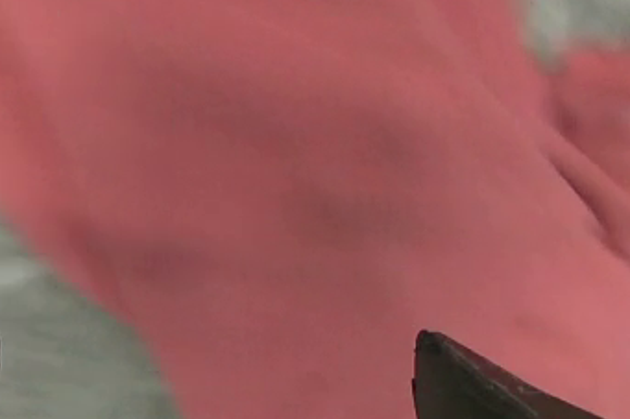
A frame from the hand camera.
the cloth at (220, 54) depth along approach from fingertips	13.1 cm
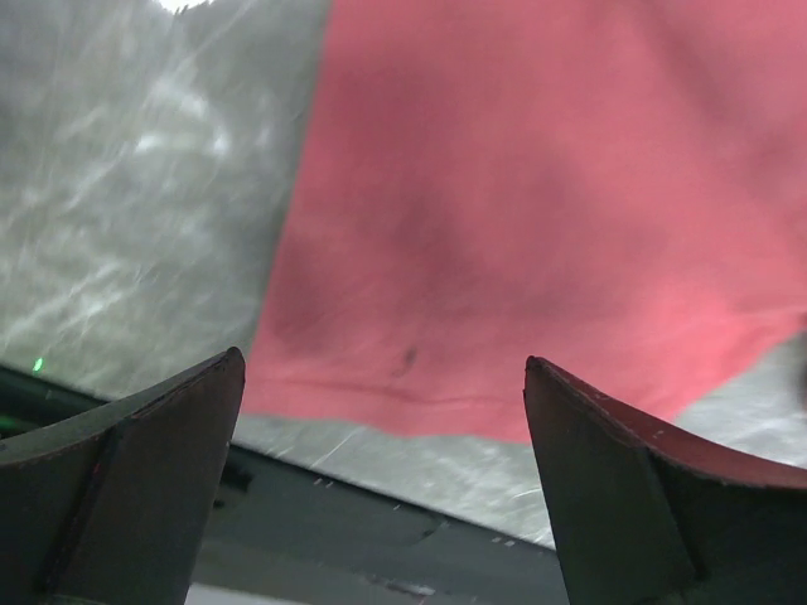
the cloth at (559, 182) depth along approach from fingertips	4.2 cm
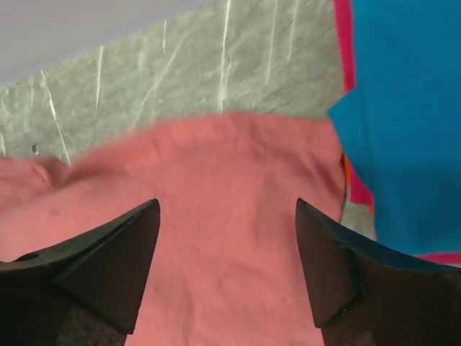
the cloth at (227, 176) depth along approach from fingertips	8.4 cm
